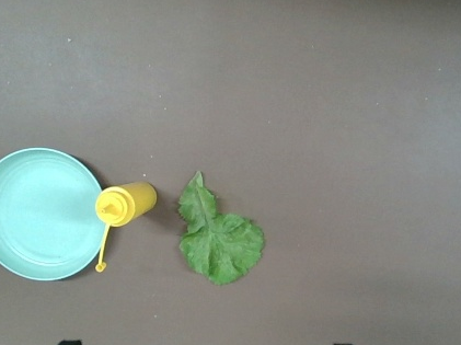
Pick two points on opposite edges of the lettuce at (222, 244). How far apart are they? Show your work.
Real span ≈ 14.4 cm
Edge pixels: (179, 205), (249, 269)
Apparent span = √((249 − 179)² + (269 − 205)²) = 95 px
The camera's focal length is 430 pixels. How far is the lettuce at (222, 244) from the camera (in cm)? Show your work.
Distance from the camera = focal length × real span / apparent span = 430 × 14.4 / 95 = 65.2 cm
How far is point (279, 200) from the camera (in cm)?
63.9
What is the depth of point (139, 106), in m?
0.630
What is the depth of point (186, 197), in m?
0.636
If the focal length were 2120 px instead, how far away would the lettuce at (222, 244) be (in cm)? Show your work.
Distance from the camera = focal length × real span / apparent span = 2120 × 14.4 / 95 = 321.3 cm
